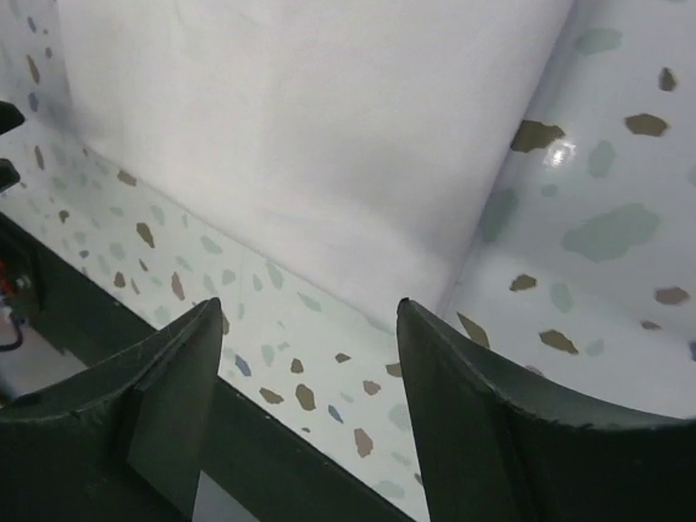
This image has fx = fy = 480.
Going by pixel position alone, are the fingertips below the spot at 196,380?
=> No.
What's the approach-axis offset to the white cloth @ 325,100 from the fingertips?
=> Something like 89 mm.
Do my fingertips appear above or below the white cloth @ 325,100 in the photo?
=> The fingertips appear below the white cloth @ 325,100 in the photo.
